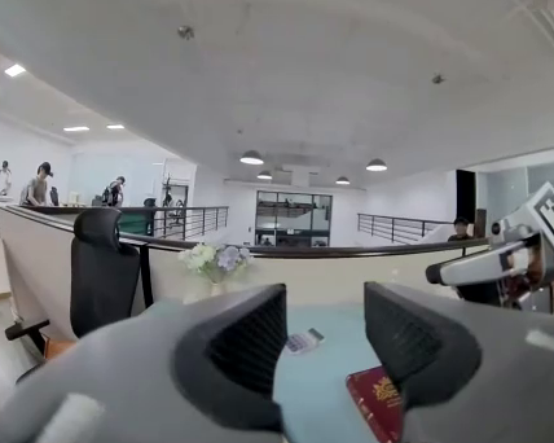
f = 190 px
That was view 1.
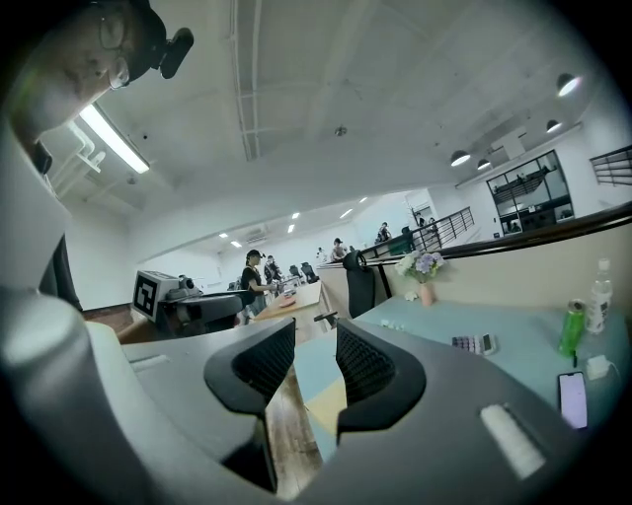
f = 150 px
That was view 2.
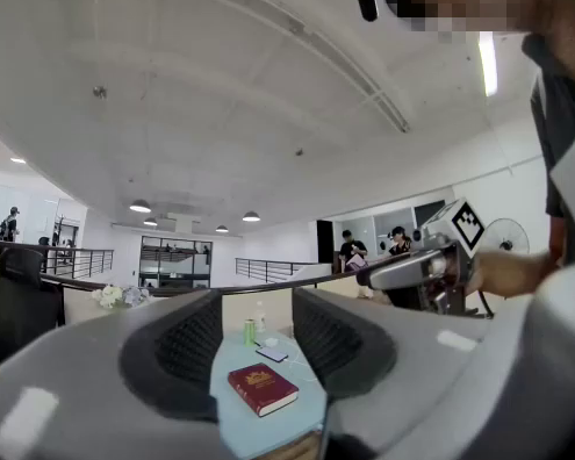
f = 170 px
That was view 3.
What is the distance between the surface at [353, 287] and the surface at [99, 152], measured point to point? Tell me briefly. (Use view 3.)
Looks like 5.44 metres.
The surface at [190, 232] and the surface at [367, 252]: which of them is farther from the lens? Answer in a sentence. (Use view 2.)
The farther one is the surface at [367, 252].
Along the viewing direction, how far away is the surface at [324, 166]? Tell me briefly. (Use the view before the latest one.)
Looks like 2.86 metres.
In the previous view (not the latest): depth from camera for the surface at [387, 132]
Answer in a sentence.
The camera is 2.90 metres from the surface at [387, 132].
